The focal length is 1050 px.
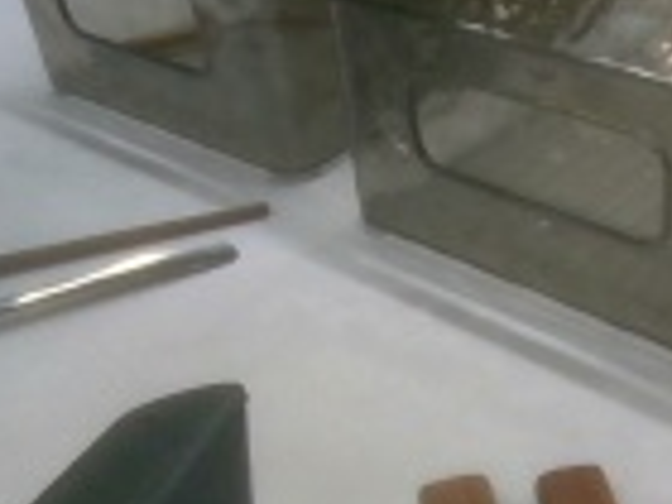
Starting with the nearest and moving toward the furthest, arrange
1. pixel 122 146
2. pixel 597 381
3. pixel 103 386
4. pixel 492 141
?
pixel 597 381, pixel 103 386, pixel 492 141, pixel 122 146

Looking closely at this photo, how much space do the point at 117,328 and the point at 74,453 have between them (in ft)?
0.172

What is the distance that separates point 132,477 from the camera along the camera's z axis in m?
0.082

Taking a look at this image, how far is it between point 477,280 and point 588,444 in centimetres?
7.7

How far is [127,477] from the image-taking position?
0.270 ft

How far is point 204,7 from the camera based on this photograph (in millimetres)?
362

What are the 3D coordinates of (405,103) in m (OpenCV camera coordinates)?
(0.021, -0.042, 0.304)

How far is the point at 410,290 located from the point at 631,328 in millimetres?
69

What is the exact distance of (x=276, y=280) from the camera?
1.072ft

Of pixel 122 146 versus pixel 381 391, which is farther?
pixel 122 146

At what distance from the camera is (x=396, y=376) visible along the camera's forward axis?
0.922 feet

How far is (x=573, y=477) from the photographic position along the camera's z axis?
227mm

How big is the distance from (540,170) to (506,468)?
0.453 ft

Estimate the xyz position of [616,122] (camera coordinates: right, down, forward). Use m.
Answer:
(0.068, -0.031, 0.251)

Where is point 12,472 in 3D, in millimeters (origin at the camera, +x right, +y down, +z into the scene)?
(-79, 55, 269)

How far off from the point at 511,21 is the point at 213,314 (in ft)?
0.508

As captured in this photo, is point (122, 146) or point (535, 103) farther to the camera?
point (122, 146)

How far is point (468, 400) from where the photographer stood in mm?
269

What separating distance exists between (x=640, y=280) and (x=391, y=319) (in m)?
0.074

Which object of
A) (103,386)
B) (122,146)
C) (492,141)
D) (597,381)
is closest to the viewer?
(597,381)

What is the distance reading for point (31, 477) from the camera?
0.873 ft

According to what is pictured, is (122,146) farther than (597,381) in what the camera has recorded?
Yes

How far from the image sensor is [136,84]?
1.366 feet
